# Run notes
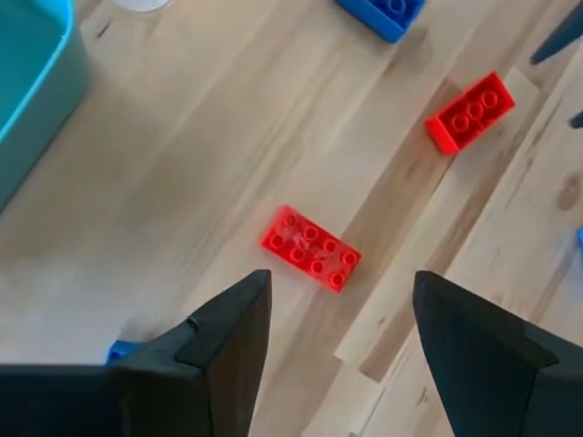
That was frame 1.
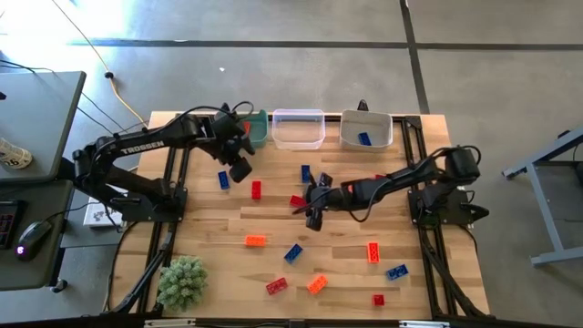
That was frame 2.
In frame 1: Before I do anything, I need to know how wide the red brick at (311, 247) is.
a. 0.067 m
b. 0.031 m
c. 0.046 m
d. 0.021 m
b
